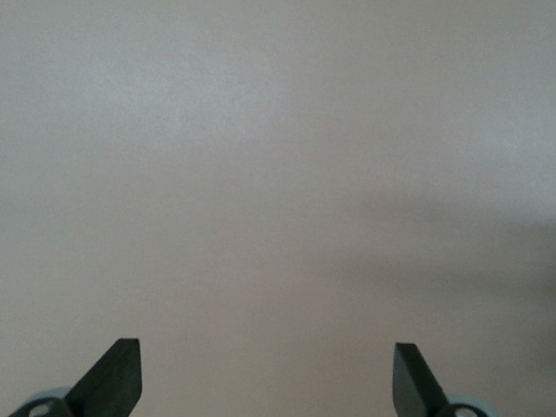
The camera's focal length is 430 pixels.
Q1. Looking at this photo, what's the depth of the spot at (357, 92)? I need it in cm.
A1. 57.1 centimetres.

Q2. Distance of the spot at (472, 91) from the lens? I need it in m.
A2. 0.559 metres.

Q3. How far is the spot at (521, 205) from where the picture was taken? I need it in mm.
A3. 574 millimetres.

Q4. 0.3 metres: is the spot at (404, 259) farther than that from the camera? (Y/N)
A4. Y.

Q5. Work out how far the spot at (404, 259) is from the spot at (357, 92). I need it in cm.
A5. 24.0 centimetres.

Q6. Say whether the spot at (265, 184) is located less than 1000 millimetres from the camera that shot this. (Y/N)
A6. Y.

